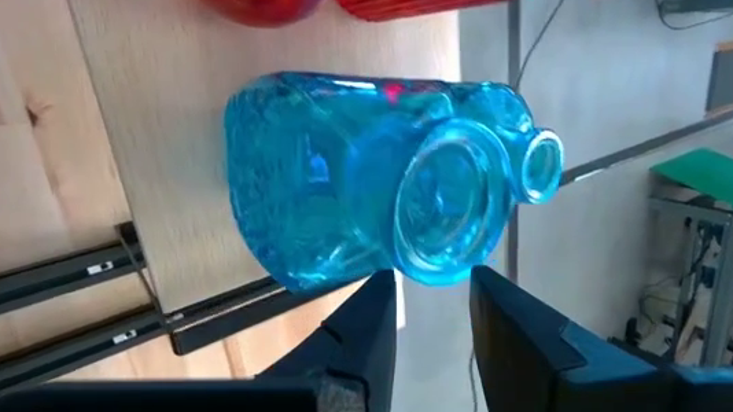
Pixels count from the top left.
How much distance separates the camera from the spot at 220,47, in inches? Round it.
8 in
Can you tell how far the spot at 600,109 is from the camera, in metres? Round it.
2.23 m
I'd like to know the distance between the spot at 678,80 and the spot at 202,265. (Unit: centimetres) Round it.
331 cm
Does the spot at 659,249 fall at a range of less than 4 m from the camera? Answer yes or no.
yes
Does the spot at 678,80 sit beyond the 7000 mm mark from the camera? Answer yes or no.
no
